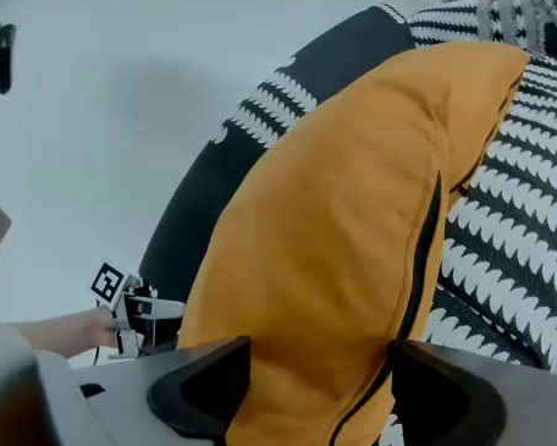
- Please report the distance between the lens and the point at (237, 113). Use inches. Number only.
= 17.5
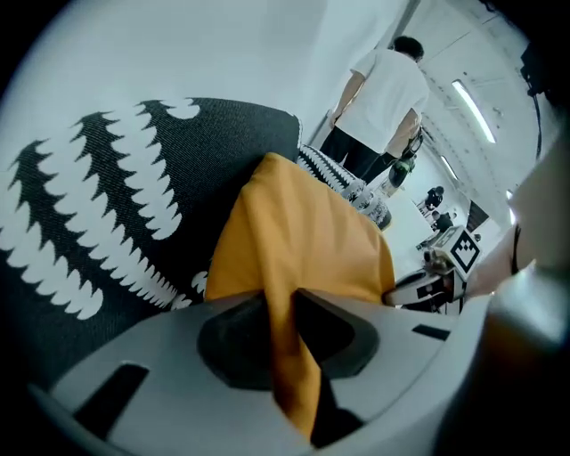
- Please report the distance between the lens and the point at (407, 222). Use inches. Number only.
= 83.9
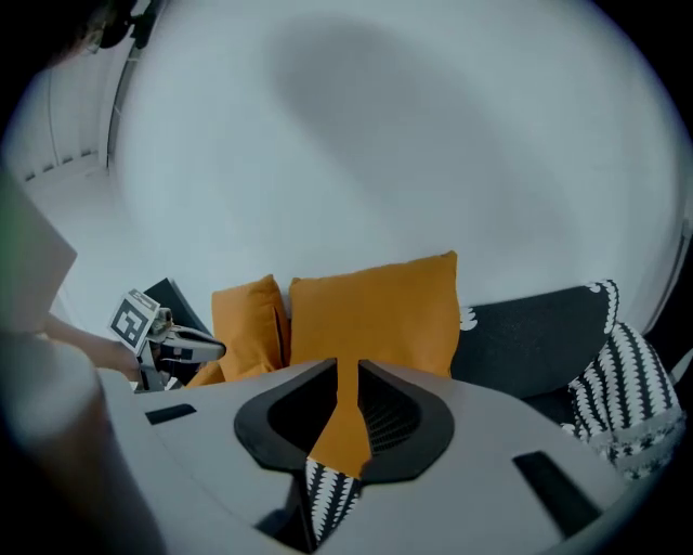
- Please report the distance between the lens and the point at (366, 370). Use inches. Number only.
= 3.5
